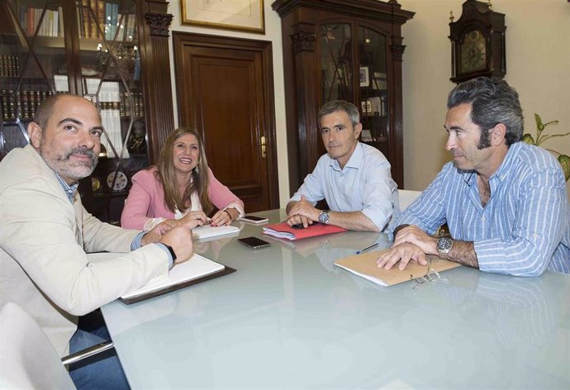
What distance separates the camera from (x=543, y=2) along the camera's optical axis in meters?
3.18

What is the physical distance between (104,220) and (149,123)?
33.3 inches

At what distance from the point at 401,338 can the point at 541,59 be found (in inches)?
135

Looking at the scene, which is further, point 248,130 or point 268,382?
point 248,130

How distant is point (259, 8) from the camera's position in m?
3.65

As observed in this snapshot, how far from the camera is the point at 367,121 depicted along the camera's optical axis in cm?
411

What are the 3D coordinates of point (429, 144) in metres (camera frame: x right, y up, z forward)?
(1.53, 0.54, 4.21)

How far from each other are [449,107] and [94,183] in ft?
8.78

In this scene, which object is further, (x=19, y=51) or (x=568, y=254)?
(x=19, y=51)

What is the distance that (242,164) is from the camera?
12.3 ft

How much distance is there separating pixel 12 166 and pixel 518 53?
3.77 meters

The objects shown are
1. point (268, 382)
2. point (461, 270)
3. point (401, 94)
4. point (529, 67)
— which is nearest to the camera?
point (268, 382)

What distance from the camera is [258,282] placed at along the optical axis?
108 centimetres

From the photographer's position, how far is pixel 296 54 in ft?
11.9

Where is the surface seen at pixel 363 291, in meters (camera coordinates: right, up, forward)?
(0.19, -0.24, 0.98)

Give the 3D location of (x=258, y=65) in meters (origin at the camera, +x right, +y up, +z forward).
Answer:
(-0.25, 1.22, 3.74)

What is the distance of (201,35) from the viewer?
338 centimetres

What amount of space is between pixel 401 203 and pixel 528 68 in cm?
216

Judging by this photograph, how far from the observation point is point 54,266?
3.05 feet

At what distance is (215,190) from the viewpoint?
96.0 inches

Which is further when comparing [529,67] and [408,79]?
[408,79]

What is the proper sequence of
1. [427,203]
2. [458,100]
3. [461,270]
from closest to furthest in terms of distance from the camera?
[461,270], [458,100], [427,203]

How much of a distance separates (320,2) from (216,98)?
4.19 ft
